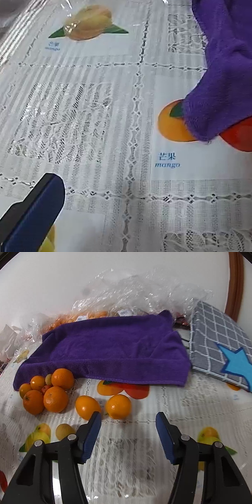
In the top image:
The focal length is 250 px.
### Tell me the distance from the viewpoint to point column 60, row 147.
Point column 60, row 147 is at a depth of 0.185 m.

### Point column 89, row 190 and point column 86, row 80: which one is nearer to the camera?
Point column 89, row 190 and point column 86, row 80 differ in depth, and the closer of them is point column 89, row 190.

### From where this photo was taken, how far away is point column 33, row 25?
From where the picture was taken, point column 33, row 25 is about 0.285 m away.

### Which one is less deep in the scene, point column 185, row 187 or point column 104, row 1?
Out of point column 185, row 187 and point column 104, row 1, closest to the camera is point column 185, row 187.

